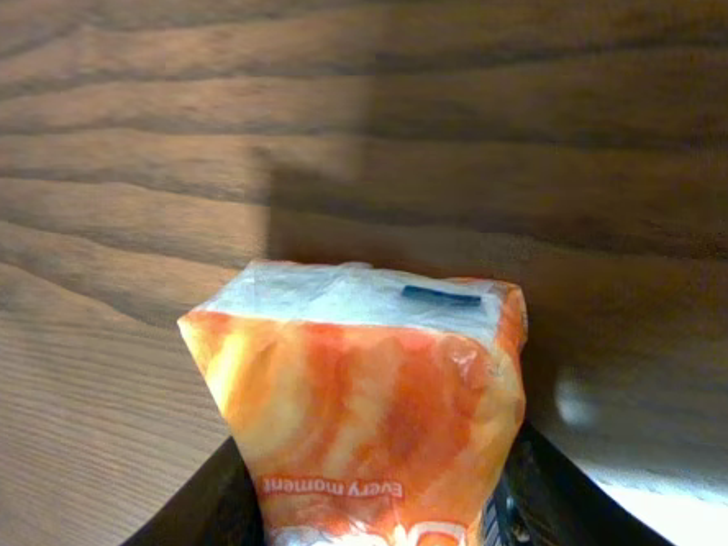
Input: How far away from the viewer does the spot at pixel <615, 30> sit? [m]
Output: Approx. 0.061 m.
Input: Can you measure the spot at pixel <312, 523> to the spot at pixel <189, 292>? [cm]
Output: Approx. 6.0 cm.
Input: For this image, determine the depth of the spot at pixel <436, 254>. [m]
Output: Approx. 0.084 m.
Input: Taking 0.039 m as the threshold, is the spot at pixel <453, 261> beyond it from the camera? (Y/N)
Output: Y.
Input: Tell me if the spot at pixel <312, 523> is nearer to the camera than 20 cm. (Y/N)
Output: Y.
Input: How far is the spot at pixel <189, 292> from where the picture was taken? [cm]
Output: Approx. 11.5 cm.
